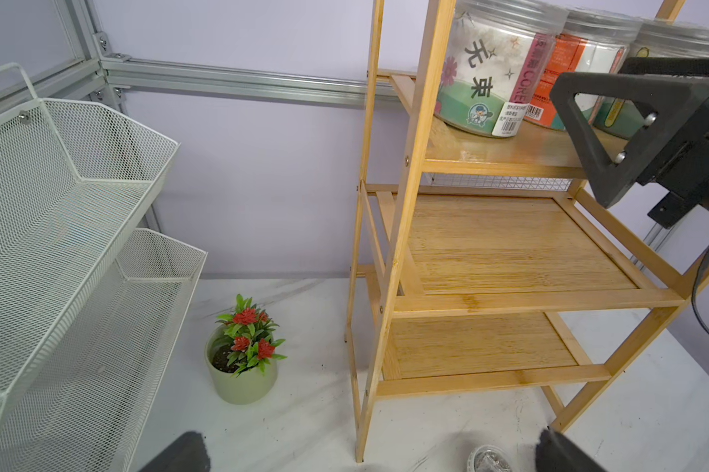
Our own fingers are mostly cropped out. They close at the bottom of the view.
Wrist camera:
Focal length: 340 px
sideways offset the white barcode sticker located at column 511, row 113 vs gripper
9.3 cm to the right
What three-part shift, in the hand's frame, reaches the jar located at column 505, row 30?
7.6 cm to the right, 11.1 cm up and 17.0 cm forward
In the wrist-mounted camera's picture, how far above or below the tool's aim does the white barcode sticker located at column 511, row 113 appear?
6.8 cm up
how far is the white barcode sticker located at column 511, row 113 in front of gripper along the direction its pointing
18.5 cm
